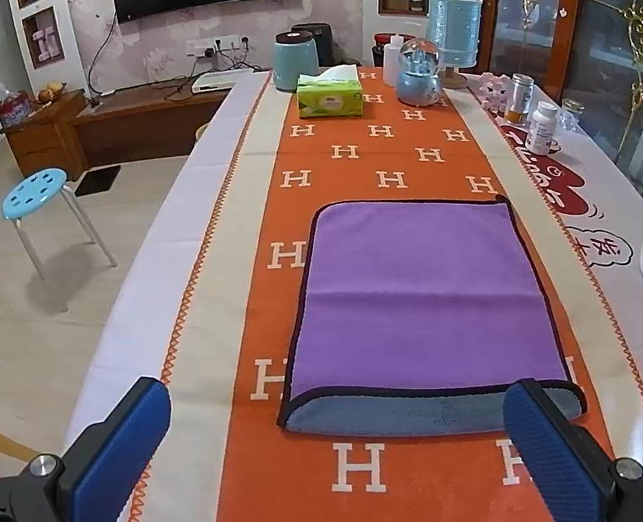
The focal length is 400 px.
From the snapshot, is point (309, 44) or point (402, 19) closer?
point (309, 44)

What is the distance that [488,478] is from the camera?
0.289 m

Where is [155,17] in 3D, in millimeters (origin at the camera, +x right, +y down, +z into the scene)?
(-1015, -1484, 1939)

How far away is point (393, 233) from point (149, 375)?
34.4 centimetres

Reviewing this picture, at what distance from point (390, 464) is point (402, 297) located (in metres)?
0.189

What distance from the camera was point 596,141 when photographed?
0.781 m

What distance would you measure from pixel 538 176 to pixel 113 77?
259.6cm

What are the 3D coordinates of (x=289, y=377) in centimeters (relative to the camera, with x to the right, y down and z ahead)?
(-3.2, 11.2, 37.2)

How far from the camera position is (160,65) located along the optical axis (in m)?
2.173

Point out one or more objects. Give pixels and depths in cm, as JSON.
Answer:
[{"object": "orange H-patterned runner", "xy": [354, 510], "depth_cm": 28.0}, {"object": "green tissue box", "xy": [331, 99], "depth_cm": 76.0}, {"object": "purple towel", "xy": [425, 296], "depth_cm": 43.6}]

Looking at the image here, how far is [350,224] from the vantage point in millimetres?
529

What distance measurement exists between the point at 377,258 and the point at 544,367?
23.6 cm

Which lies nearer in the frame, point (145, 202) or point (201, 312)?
point (201, 312)

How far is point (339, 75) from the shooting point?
30.85 inches

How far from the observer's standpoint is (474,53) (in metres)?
0.856

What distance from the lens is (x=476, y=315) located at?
1.359 feet

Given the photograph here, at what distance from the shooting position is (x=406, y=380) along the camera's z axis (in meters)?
0.363

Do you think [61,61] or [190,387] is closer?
[190,387]
